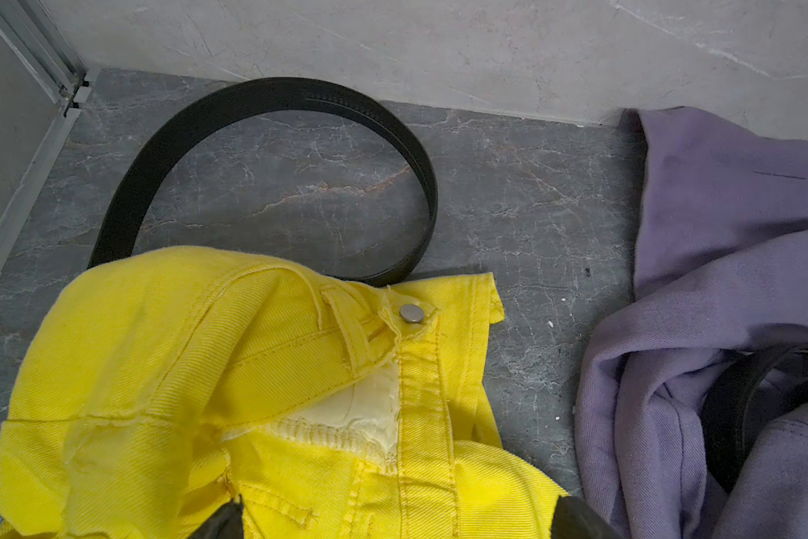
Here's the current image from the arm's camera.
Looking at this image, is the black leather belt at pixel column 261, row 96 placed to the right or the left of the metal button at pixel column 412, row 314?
left
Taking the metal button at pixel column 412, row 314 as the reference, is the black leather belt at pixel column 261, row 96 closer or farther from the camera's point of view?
farther
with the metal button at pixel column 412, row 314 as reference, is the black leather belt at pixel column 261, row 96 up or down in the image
up
